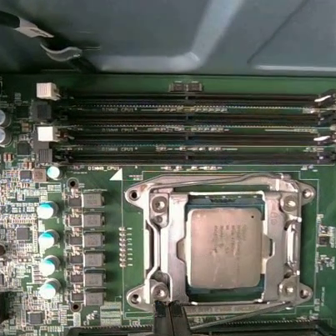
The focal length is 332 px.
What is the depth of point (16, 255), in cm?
17.8
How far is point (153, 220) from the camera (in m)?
0.177
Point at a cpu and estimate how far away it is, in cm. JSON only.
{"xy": [224, 248], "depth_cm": 17.5}
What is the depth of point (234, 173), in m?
0.179
